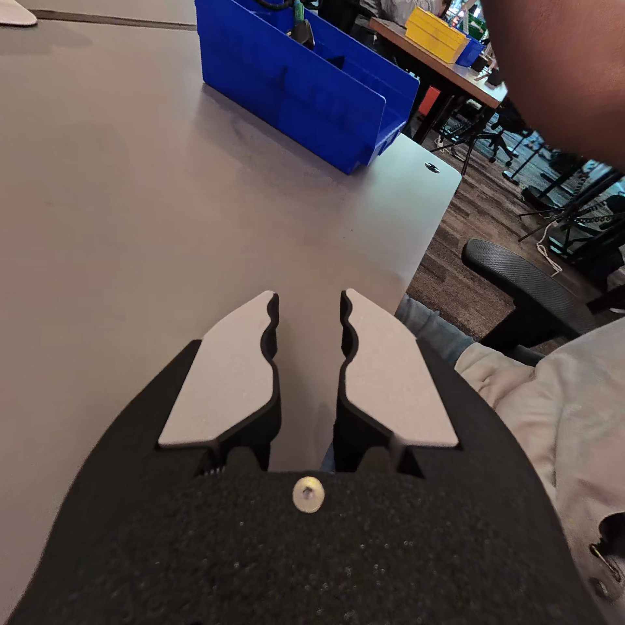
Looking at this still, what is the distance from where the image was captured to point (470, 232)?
2.035 meters

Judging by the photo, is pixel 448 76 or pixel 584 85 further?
pixel 448 76

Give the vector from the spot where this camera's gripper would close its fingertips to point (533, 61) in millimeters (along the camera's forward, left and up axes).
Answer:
(81, -190, 205)

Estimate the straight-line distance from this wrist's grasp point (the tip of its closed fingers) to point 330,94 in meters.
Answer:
0.320

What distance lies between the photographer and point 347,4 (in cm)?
153.2

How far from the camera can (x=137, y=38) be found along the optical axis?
15.69 inches

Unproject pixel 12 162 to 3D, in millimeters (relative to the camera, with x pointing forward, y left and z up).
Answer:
(211, 241, 120)

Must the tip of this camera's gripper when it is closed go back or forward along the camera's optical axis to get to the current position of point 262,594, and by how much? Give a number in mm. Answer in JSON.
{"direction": "back", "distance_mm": 105}

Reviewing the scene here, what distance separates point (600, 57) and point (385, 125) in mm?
312

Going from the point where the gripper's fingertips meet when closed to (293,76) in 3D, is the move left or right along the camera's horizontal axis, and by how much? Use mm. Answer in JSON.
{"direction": "left", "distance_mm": 22}

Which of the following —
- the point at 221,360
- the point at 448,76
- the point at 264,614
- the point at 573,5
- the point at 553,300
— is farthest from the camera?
the point at 448,76

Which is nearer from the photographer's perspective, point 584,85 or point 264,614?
point 264,614

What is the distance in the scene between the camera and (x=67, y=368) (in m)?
0.151

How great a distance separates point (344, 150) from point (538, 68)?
206 mm

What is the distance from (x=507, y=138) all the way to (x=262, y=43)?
5.495 m

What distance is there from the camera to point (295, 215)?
0.977ft

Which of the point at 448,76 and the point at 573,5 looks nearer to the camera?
the point at 573,5

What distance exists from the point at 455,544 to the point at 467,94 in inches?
72.62

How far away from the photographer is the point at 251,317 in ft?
0.340

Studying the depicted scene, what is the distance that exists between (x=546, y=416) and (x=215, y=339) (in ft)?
1.052

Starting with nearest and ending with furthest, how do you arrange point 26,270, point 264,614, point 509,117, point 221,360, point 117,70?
point 264,614, point 221,360, point 26,270, point 117,70, point 509,117

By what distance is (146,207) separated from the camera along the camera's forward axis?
0.233 m

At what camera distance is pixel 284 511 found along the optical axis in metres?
0.047

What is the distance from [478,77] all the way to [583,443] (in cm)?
201.4

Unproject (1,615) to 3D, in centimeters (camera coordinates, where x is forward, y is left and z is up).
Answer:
(10.1, 12.0, -11.7)

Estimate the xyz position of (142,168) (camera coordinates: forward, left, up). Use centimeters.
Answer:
(25.7, 16.6, 14.1)

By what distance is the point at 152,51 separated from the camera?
395 mm
